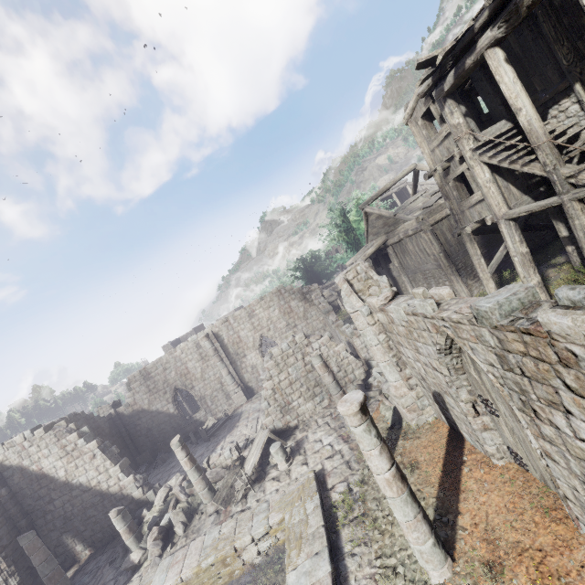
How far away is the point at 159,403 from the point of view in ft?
79.7

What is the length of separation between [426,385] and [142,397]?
23288mm

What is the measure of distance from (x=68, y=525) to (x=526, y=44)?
27443mm

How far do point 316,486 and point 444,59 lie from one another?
47.7 ft

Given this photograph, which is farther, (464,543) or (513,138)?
(513,138)

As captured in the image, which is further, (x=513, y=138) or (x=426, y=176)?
(x=426, y=176)

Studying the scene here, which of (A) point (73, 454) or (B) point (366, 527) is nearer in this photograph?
(B) point (366, 527)

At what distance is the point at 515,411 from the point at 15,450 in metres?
20.9

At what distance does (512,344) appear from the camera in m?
4.29

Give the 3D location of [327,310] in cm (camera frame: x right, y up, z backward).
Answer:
(265, -134, -2205)

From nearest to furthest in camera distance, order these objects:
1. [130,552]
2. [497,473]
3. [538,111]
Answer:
1. [497,473]
2. [538,111]
3. [130,552]

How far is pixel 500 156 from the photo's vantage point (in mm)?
9594

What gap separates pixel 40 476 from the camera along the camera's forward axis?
47.9 ft

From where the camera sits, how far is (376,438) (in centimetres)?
557

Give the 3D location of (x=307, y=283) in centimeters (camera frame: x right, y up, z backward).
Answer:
(292, 168, -5672)

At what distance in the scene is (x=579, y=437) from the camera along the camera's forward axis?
13.0ft

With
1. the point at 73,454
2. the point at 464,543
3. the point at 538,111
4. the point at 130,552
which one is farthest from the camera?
the point at 73,454

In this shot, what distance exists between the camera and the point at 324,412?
49.0 ft

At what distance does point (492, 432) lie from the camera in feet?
22.4

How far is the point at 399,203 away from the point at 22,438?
4229 centimetres

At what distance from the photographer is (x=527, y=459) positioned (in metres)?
6.05

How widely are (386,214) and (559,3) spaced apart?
37.8 feet

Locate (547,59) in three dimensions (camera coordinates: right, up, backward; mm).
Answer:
(7868, 7164, -9008)
